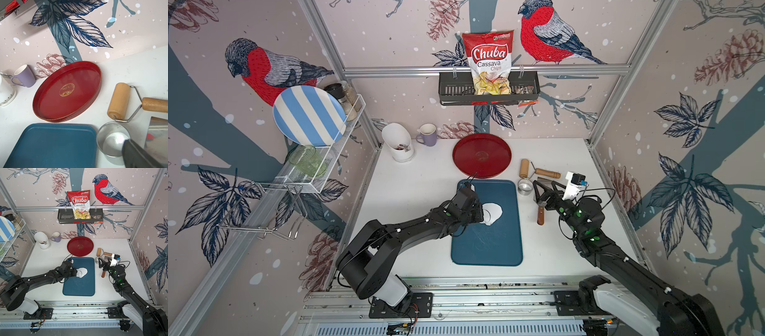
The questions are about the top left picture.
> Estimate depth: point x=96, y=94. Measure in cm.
42.8cm.
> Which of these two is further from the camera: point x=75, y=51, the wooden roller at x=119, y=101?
Point x=75, y=51.
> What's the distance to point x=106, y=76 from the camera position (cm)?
49.8cm.
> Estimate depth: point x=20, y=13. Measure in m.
0.508m.
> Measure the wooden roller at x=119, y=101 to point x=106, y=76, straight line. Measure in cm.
16.1cm.
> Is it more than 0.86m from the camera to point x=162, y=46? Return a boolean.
False
